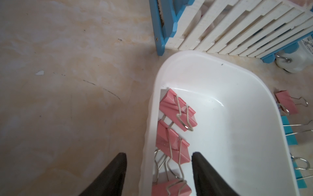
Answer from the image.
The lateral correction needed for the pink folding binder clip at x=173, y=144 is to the right.
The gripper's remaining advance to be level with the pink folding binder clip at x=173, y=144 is 0.031 m.
